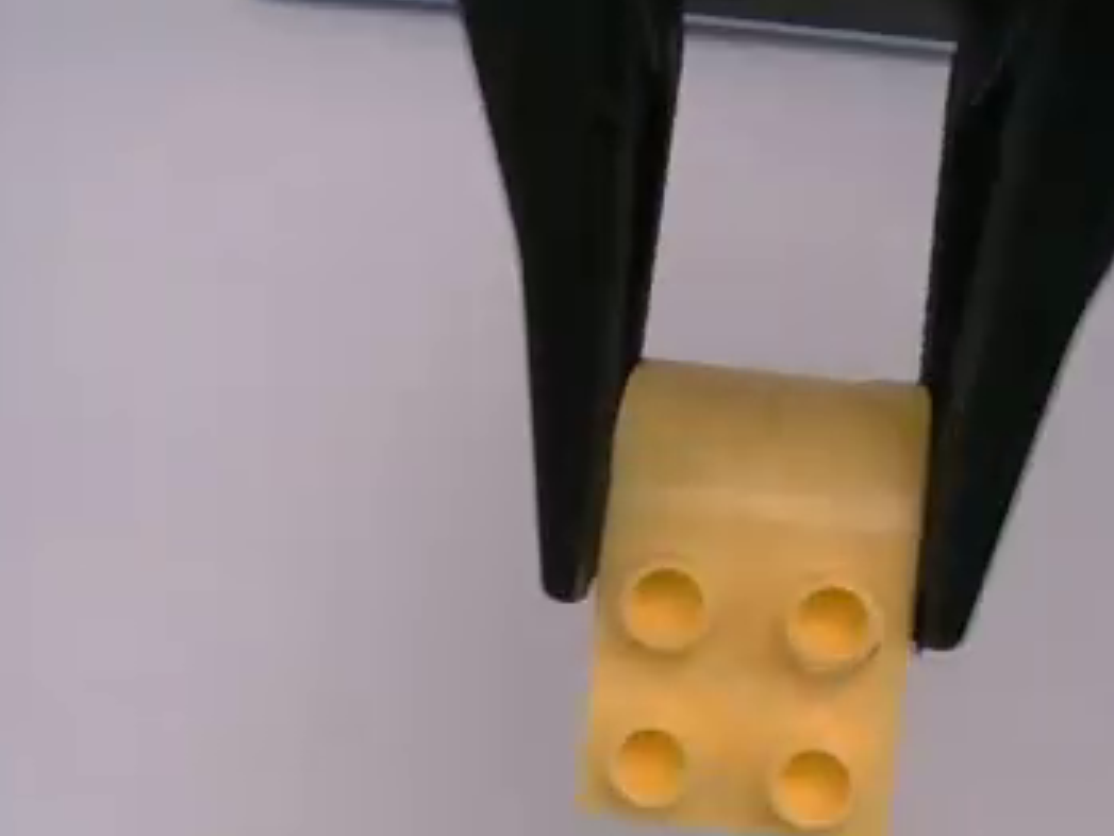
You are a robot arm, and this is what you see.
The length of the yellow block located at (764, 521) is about 4.7 centimeters.
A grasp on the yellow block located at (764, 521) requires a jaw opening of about 3.0 centimeters.
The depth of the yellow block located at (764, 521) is 12.3 centimeters.
